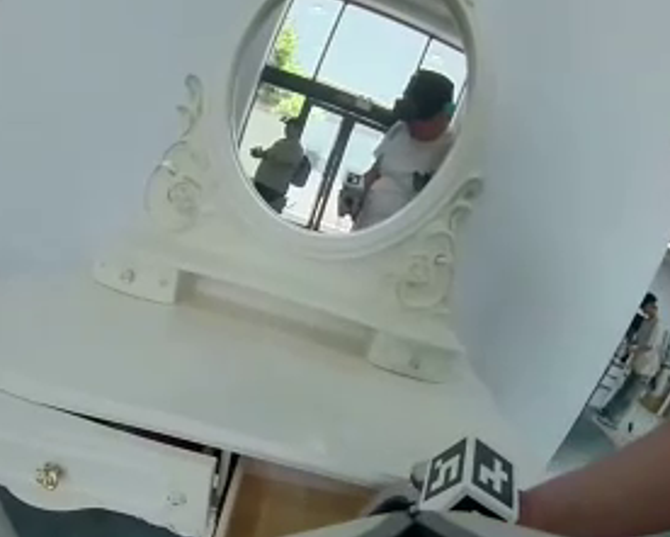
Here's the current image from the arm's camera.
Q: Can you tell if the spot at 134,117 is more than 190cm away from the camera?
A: No
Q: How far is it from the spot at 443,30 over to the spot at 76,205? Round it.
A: 91cm
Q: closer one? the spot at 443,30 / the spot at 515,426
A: The spot at 443,30
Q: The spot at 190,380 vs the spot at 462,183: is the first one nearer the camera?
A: Yes
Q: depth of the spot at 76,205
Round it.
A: 82cm
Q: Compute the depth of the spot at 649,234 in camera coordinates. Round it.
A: 79cm
